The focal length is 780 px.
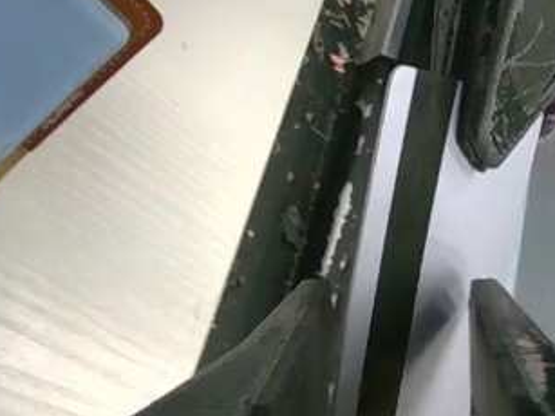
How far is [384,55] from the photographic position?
39.0 centimetres

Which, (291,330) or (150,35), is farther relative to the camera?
(150,35)

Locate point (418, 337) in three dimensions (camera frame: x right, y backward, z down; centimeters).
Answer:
(2.5, -13.7, 2.3)

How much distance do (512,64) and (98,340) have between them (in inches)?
7.11

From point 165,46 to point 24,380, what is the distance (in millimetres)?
131

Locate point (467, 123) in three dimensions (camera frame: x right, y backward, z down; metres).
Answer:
(0.033, -0.133, -0.015)

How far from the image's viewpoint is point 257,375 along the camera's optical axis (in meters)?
0.095

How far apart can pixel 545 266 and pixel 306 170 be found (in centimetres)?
18.4

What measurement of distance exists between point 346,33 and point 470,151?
0.252 m

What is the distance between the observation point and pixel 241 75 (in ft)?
1.082

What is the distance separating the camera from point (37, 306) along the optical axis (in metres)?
0.256

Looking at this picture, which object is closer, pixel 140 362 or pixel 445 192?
pixel 445 192

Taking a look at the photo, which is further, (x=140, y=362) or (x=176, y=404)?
(x=140, y=362)

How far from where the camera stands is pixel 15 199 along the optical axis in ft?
0.847

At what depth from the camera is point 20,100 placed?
0.236m

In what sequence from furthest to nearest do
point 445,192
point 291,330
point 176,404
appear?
point 445,192 > point 291,330 > point 176,404

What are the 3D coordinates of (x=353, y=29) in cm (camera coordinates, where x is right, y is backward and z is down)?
(3.8, -38.2, -8.8)

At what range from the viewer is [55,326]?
0.258m

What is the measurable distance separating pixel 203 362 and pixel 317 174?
0.099 metres

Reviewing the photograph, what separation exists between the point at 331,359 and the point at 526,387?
4.2 cm

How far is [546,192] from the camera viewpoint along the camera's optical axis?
46.2 cm

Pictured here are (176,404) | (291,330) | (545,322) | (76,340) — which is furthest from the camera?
(545,322)

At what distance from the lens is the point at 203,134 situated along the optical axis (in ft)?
1.018
